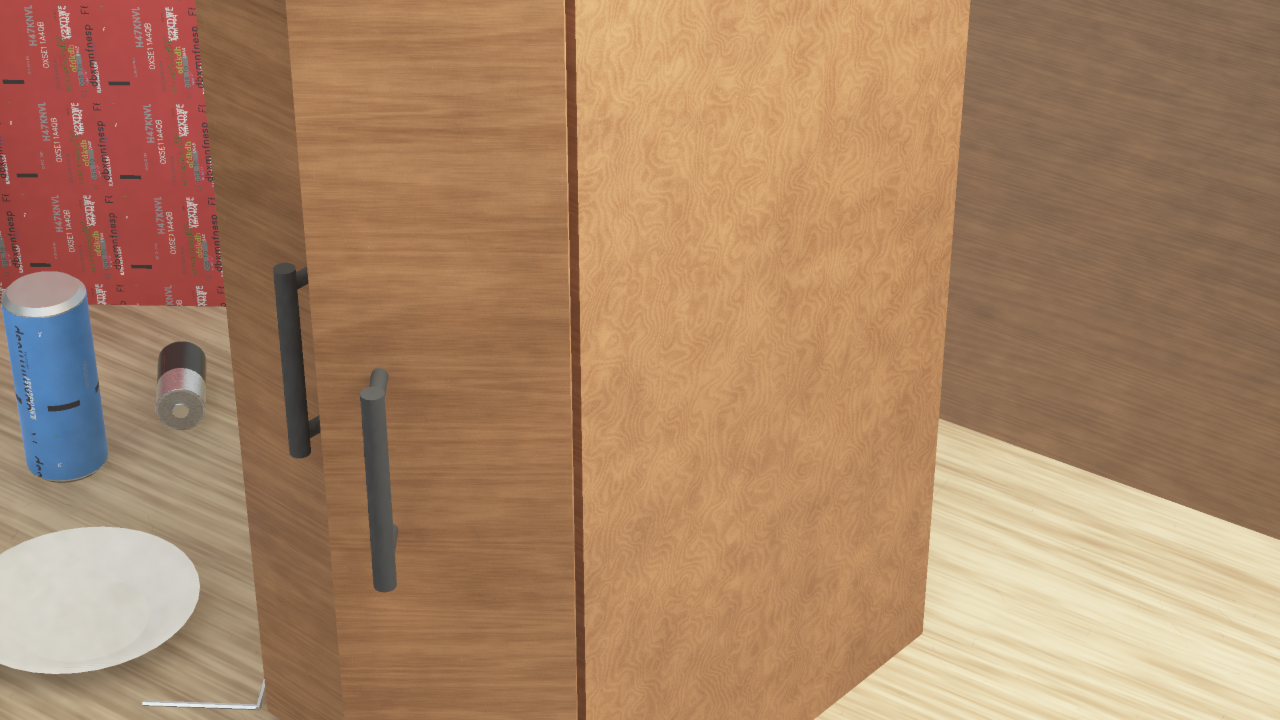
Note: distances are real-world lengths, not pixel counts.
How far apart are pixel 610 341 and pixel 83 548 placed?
53.8 cm

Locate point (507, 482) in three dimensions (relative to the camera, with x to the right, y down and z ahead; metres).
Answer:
(-0.062, 0.057, 1.199)

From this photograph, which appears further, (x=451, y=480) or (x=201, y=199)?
(x=201, y=199)

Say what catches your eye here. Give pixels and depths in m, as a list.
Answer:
- battery (181, 386): 1.713 m
- can (55, 376): 1.628 m

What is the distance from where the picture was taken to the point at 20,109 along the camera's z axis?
1779 mm

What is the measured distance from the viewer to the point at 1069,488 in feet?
5.48

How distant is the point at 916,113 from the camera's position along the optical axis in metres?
1.32

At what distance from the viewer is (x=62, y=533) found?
1595mm

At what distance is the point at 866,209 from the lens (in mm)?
1318

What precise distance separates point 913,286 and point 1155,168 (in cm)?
253.4

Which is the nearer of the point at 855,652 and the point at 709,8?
the point at 709,8

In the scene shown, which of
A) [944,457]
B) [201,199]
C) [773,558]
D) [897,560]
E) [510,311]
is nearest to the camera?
[510,311]

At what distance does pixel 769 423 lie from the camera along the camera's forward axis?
52.04 inches

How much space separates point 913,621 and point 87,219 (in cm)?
67.9

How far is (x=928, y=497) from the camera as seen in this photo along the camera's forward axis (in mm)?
1486

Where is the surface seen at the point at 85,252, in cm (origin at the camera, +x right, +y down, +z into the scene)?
(-39.7, -7.7, 184.0)

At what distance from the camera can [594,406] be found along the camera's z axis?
3.928 ft

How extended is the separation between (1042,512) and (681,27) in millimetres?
612
